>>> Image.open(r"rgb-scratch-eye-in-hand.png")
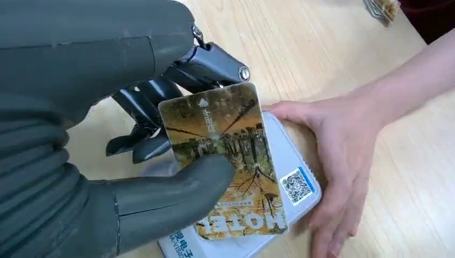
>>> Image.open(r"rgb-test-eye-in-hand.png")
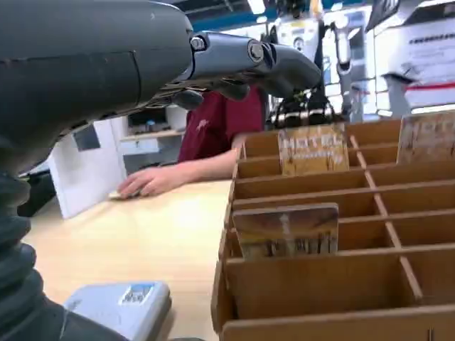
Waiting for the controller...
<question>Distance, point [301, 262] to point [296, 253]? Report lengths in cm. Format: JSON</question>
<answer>{"value_cm": 0.5}</answer>
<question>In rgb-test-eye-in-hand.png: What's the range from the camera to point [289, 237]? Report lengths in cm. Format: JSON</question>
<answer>{"value_cm": 15.0}</answer>
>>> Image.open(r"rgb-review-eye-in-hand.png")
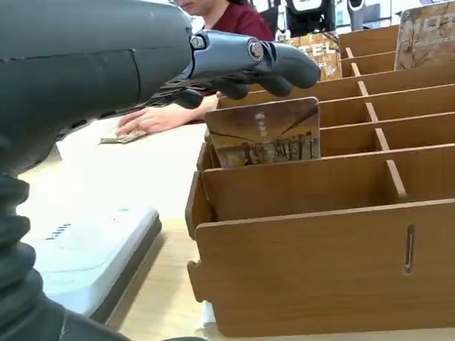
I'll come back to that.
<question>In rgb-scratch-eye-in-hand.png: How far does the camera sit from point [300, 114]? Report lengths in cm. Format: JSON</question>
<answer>{"value_cm": 23.8}</answer>
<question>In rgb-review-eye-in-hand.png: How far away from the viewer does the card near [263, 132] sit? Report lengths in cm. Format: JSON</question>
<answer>{"value_cm": 13.8}</answer>
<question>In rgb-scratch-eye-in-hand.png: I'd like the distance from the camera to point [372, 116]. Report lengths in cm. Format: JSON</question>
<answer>{"value_cm": 23.0}</answer>
